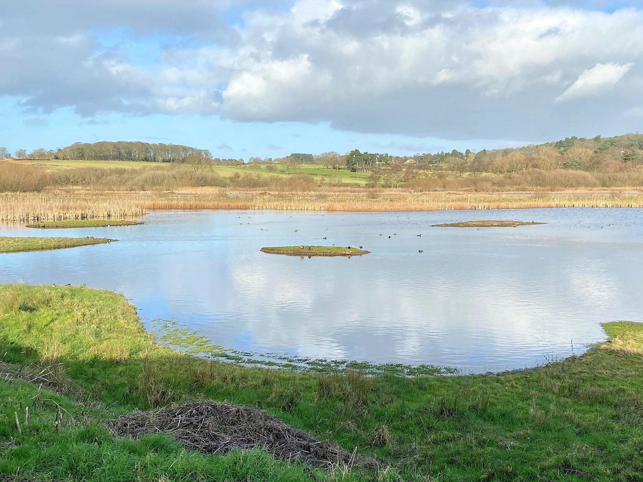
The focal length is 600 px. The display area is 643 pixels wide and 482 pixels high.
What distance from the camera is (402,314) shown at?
66.6ft

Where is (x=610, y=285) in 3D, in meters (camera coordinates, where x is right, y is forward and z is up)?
(12.36, 24.03, -1.90)

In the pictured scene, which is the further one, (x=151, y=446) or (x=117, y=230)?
(x=117, y=230)

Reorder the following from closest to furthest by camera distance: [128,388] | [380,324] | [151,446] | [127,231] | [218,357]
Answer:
[151,446] < [128,388] < [218,357] < [380,324] < [127,231]

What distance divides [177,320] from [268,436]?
13.3m

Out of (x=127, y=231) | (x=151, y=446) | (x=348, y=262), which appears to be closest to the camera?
(x=151, y=446)

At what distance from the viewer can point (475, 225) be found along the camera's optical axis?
52748 mm

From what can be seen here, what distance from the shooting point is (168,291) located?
84.2 feet

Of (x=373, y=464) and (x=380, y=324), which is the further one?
(x=380, y=324)

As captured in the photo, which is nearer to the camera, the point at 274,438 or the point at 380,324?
the point at 274,438

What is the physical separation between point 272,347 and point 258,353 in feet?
2.34

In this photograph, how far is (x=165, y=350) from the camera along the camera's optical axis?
52.8ft

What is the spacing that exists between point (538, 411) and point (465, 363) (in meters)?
4.51

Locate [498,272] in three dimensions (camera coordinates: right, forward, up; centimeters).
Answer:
(853, 2771, -154)

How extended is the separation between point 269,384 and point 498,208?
62.0 metres

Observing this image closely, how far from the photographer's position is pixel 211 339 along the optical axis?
1792 centimetres

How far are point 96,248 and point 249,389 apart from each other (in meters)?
31.0

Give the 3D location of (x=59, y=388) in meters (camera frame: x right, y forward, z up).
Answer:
(-4.59, 11.23, -2.63)

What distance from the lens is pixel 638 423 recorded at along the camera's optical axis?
9.33 m

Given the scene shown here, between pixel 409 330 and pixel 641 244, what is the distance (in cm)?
2617

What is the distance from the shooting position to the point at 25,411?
7.50 meters

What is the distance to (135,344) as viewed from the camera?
1622 cm

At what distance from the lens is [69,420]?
7668 mm
